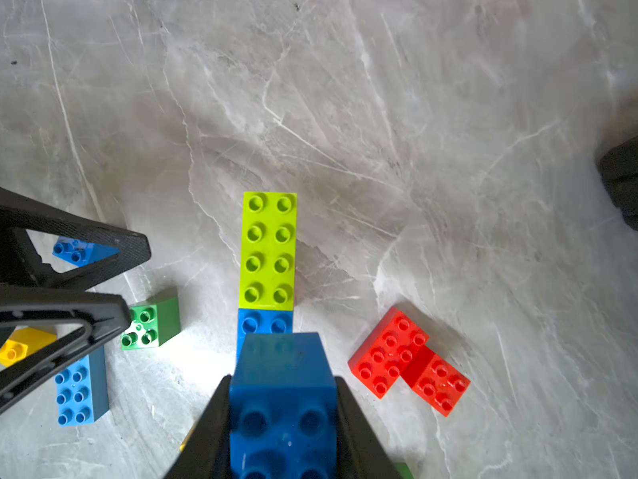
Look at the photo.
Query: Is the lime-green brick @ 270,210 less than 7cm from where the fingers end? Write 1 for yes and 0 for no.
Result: 0
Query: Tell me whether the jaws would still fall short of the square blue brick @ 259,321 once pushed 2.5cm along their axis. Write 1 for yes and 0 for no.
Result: 1
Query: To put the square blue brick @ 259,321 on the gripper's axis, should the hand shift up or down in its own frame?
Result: It's down in the gripper's frame.
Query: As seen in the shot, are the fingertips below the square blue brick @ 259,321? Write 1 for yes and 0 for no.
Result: 1.
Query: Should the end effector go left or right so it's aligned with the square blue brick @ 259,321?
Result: Left for the square blue brick @ 259,321.
